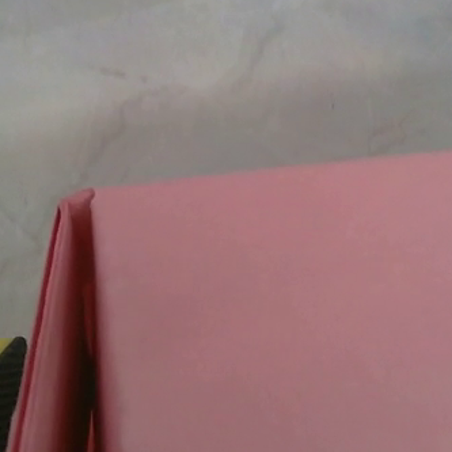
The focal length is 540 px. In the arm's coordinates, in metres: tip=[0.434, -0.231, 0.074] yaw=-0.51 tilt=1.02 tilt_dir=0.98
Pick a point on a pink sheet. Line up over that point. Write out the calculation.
Pink sheet: pixel (432, 387)
Going straight down, the gripper lands at: (162, 410)
Error right in the image ≈ 0.025 m
Error up in the image ≈ -0.009 m, after correcting for the viewing angle (in raw pixels, the point is above the landing spot)
Image right, in the arm's axes = (cos(yaw), sin(yaw)) = (cos(-0.51), sin(-0.51)) = (0.873, -0.488)
Image up, in the arm's axes = (-sin(yaw), cos(yaw)) = (0.488, 0.873)
Move = error right * image right + error up * image up = 0.025 * (0.873, -0.488) + (-0.009) * (0.488, 0.873) = (0.017, -0.020) m
New position = tip + move = (0.434, -0.231) + (0.017, -0.020) = (0.451, -0.251) m
Distance to move = sqrt(0.017^2 + (-0.020)^2) = 0.026 m
Lined up to begin with (within 0.02 m)? 0.026 >= 0.02, so no
